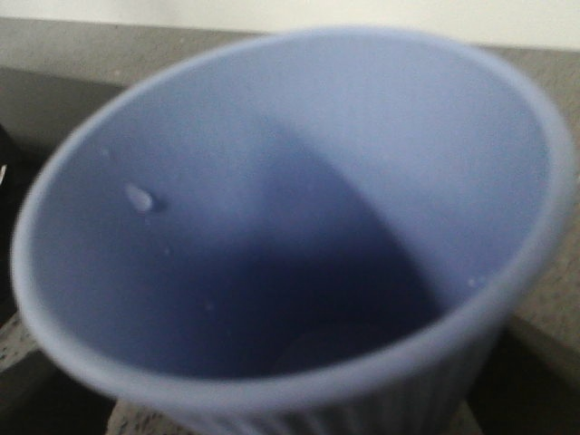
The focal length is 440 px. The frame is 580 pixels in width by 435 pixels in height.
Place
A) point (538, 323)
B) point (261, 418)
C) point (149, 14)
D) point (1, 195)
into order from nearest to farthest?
point (261, 418)
point (538, 323)
point (1, 195)
point (149, 14)

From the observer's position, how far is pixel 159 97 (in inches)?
3.74

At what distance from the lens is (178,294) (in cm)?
10.6

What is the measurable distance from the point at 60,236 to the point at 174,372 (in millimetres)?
40

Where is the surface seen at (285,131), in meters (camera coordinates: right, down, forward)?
(-0.002, -0.019, 0.110)

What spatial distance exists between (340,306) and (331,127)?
68 mm

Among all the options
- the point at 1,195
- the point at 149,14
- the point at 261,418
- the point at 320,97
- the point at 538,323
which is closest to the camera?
the point at 261,418

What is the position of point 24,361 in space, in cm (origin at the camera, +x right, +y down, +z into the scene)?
(-4.6, 2.6, 7.6)

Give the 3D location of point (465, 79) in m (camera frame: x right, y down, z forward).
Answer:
(0.031, -0.024, 0.082)

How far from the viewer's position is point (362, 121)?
0.105m

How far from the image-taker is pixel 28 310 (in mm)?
59

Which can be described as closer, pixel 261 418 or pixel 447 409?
pixel 261 418

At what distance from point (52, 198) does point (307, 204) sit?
2.60 inches

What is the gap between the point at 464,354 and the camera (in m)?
0.065

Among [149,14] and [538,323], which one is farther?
[149,14]

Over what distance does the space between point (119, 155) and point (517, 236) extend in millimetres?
75

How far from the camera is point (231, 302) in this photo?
4.95 inches

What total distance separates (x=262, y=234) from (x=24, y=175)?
8.19 inches

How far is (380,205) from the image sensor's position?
0.116 m

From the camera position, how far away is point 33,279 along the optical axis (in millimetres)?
63

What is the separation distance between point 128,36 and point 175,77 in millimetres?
372

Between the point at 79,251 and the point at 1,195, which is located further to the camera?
the point at 1,195

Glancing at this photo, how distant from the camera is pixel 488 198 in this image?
81 mm
